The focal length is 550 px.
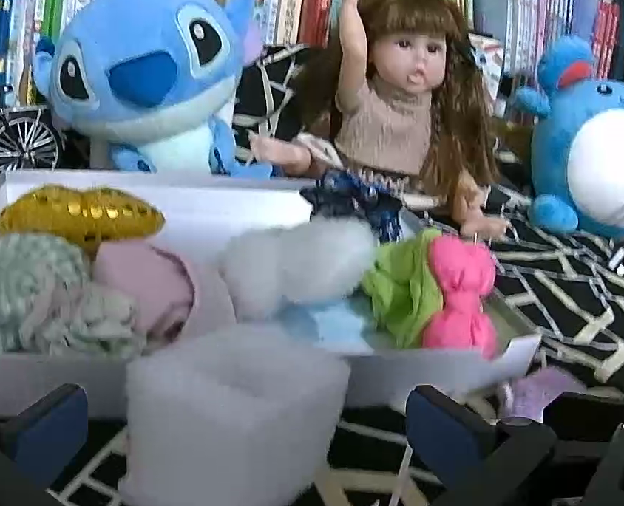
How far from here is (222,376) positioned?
16.3 centimetres

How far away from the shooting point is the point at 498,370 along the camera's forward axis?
270 millimetres

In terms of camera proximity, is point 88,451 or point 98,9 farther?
point 98,9

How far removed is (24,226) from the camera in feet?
0.78

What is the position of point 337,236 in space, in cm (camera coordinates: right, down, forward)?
(1.3, -0.9, 28.7)

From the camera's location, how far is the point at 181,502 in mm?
157

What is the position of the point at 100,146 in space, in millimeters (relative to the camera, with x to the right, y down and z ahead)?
(-173, -89, 426)

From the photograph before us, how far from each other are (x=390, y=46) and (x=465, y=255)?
27.0 centimetres

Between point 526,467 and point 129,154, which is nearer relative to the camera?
point 526,467

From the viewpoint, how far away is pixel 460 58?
48.4 cm

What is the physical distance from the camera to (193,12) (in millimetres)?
356

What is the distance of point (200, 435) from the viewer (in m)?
0.15

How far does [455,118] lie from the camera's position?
1.629ft

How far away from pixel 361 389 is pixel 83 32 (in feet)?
0.97

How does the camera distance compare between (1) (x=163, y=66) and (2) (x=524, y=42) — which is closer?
(1) (x=163, y=66)

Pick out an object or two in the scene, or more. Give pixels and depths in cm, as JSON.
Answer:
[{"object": "gold cushion", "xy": [79, 215], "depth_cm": 24.8}, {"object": "doll", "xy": [393, 87], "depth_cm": 48.1}, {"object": "white box", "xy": [17, 375], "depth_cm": 18.6}, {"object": "white foam block", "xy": [231, 427], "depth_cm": 14.4}, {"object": "pink knot-shaped toy", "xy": [461, 295], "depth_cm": 25.8}, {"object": "green checked cloth", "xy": [17, 295], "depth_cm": 20.2}]

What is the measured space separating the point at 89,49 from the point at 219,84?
99 mm

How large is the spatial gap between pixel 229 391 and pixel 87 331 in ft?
0.25
